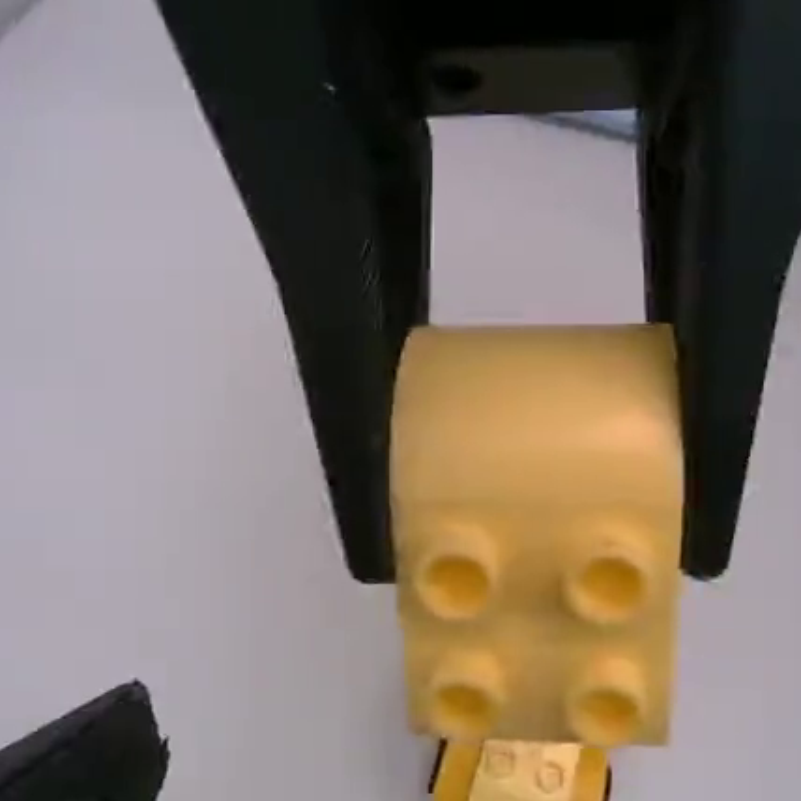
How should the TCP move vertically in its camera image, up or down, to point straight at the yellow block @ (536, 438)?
Up.
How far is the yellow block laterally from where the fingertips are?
Right: 0.002 m.
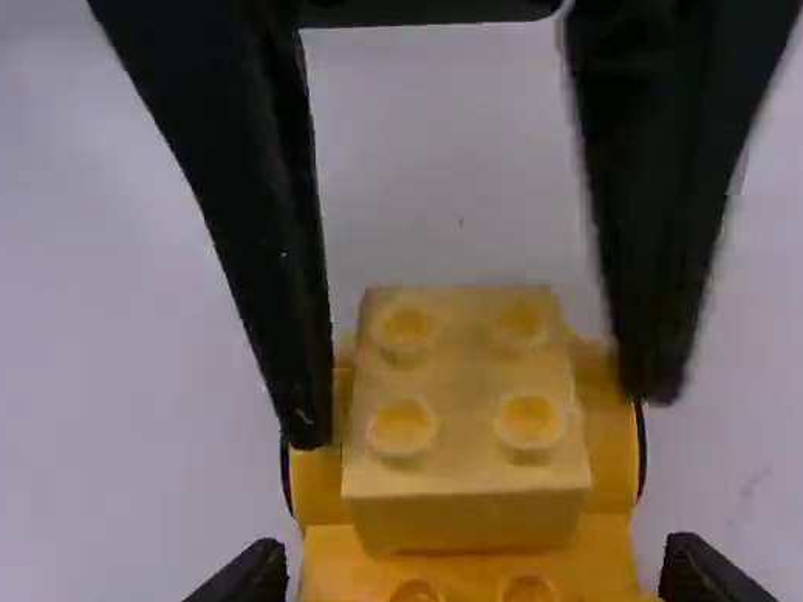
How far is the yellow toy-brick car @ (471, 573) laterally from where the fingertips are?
Left: 0.002 m.
